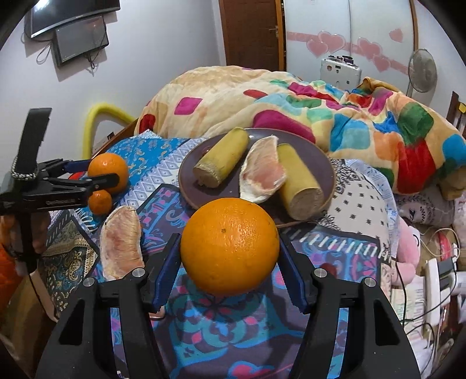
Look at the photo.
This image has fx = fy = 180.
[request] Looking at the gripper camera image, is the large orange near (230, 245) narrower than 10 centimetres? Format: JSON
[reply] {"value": true}
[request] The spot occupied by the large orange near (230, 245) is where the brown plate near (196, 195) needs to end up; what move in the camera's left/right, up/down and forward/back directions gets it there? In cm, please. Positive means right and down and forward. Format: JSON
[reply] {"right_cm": 3.5, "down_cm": 2.5, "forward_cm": -10.4}
